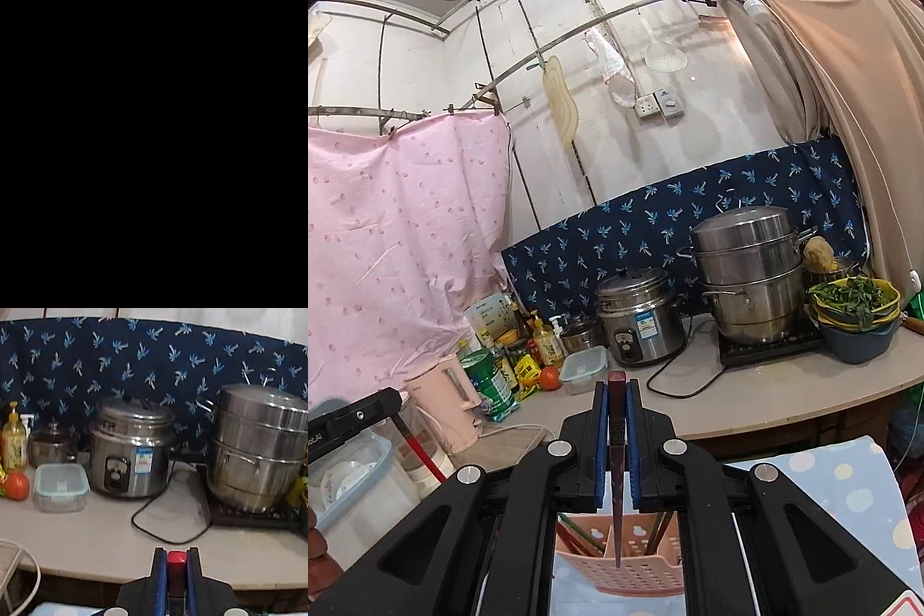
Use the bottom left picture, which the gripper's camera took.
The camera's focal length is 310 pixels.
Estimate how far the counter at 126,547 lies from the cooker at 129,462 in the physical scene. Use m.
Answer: 0.239 metres
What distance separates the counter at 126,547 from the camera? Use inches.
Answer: 27.3 inches
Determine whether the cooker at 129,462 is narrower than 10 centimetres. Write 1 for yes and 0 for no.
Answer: 0
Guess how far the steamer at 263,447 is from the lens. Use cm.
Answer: 74.3 centimetres
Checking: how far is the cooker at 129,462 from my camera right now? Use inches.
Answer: 32.3 inches
